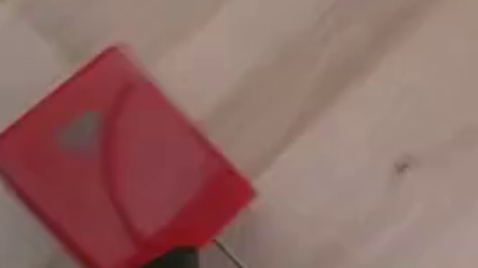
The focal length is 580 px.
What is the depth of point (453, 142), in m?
0.19
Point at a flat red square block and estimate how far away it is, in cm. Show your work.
Location: (116, 167)
Edges: (53, 237), (183, 115)
Size in pixels = sqrt((183 - 53)**2 + (237 - 115)**2) = 178 px
Real size ~ 4.5 cm
Depth = focal length * real size / size in pixels = 580 * 4.5 / 178 = 14.7 cm
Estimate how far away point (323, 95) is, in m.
0.19
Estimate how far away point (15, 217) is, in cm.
16.8
